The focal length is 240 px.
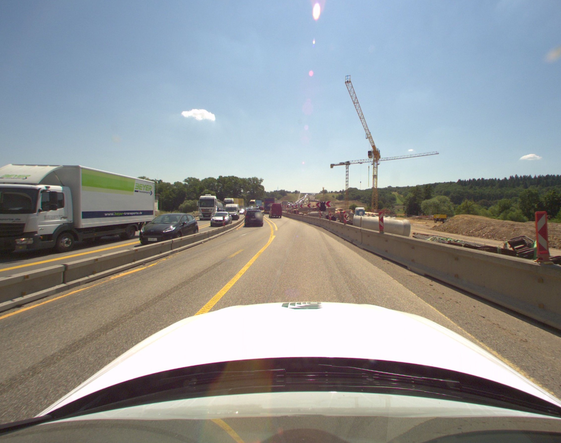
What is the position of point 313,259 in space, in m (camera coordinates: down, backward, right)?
(1.20, -7.81, 1.10)

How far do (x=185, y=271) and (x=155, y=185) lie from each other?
1228 centimetres

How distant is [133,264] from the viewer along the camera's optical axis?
23.0 feet

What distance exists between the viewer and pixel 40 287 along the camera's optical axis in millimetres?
4644

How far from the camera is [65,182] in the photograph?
10.8m

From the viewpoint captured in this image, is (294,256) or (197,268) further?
(294,256)

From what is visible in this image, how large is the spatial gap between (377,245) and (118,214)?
1255cm

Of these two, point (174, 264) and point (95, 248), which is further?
point (95, 248)

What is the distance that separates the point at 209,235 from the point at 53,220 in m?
6.02

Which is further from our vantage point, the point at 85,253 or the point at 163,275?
the point at 85,253

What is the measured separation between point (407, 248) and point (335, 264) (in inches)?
76.7

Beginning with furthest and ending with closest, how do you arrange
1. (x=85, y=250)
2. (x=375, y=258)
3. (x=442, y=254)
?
(x=85, y=250) → (x=375, y=258) → (x=442, y=254)

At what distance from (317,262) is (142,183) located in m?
12.7

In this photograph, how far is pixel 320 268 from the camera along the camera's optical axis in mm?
6433

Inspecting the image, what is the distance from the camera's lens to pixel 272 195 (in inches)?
2377

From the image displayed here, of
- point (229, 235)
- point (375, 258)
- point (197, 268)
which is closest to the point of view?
point (197, 268)

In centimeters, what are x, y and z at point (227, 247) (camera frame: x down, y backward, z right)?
(109, -1062, -222)

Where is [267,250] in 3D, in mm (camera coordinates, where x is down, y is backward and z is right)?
(1108, -9693, -458)

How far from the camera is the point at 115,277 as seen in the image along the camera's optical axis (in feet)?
19.7

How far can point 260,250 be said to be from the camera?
9.65 metres

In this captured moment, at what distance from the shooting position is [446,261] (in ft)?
15.8

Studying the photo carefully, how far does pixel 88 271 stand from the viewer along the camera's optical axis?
566 cm

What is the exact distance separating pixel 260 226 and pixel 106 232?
1381cm
